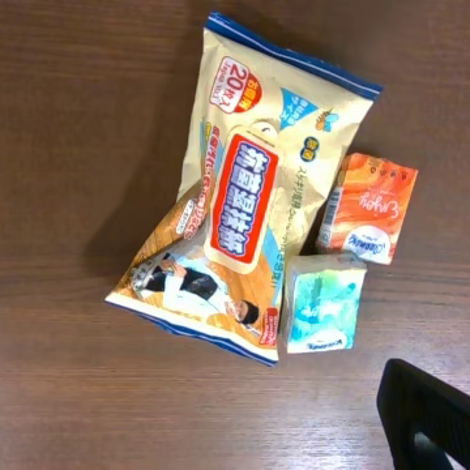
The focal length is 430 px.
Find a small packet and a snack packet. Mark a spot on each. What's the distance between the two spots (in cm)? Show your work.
Small packet: pixel (375, 183), depth ≈ 31.3 cm
Snack packet: pixel (282, 106), depth ≈ 30.0 cm
Offset across the image ≈ 8.9 cm
Depth offset = 31.3 − 30.0 = 1.3 cm
Straight-line distance = √(offset across the image² + depth offset²) = √(8.9² + 1.3²) = 9.0 cm
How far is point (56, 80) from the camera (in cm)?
31.4
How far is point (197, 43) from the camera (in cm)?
32.0
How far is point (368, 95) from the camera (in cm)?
31.6
